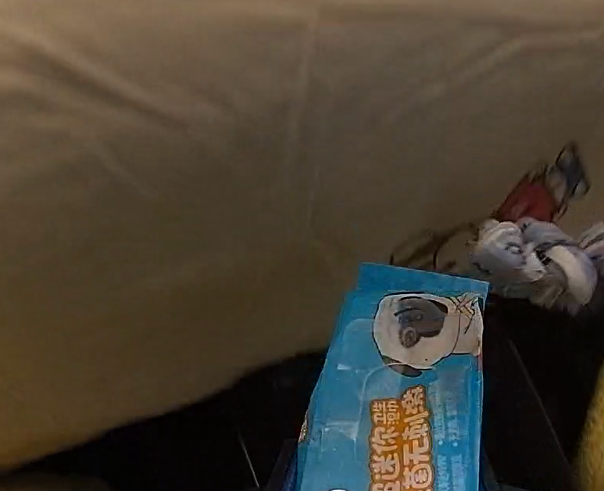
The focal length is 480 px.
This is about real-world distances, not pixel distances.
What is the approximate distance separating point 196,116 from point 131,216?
36 millimetres

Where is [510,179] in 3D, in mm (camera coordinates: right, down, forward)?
(87, -31, 192)

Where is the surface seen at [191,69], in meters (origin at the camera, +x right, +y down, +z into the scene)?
(-0.029, -0.045, 0.114)

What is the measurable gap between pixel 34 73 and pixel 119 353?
124 millimetres

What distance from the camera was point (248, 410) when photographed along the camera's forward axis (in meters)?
0.279

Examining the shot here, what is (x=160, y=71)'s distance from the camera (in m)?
0.111

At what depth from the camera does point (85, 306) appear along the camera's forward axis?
157 millimetres

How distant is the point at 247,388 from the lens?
0.282 metres

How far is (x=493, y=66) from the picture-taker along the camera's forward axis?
14.3 cm

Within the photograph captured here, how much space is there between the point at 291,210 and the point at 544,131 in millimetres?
106

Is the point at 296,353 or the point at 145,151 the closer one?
the point at 145,151

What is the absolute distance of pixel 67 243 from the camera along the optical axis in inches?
5.20

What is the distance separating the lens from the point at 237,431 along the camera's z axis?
27.8 centimetres

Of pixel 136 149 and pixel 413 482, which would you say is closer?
pixel 413 482

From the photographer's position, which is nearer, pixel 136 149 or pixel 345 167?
pixel 136 149

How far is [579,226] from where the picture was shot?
248 mm

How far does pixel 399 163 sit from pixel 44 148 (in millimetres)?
113
